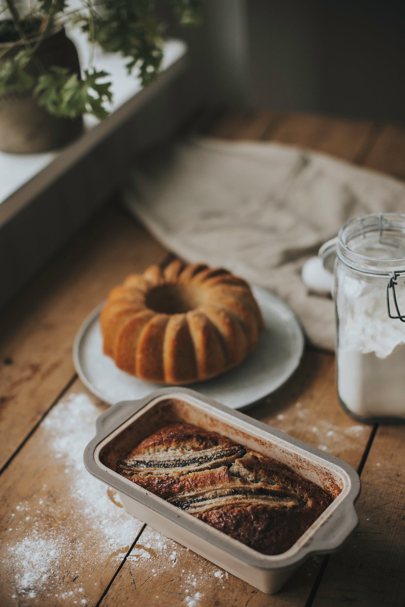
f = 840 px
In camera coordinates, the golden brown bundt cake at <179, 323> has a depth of ninety-one centimetres.
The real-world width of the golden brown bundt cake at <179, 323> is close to eighteen centimetres.
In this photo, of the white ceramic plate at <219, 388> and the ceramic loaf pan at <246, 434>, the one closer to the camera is the ceramic loaf pan.
